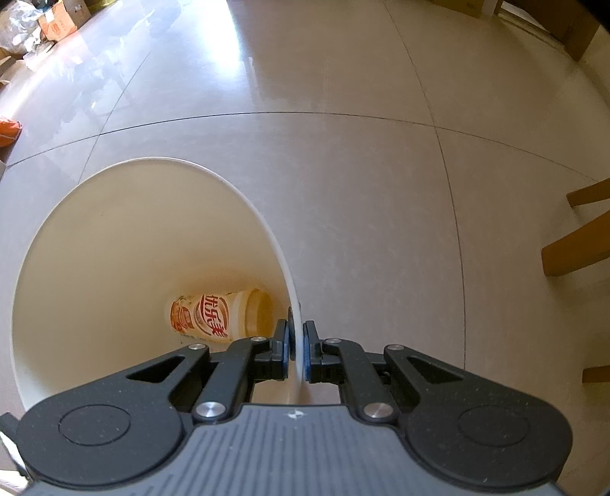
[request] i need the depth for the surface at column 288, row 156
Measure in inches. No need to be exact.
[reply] Depth: 18 inches.
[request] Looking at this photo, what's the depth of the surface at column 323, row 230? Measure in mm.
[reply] It's 420 millimetres away.
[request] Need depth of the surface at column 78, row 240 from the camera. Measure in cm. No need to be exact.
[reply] Maybe 16 centimetres.
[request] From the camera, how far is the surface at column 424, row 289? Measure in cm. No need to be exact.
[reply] I'd say 39 centimetres.
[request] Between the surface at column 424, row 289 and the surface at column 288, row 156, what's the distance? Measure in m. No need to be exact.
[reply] Approximately 0.32 metres.
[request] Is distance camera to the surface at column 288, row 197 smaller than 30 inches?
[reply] yes
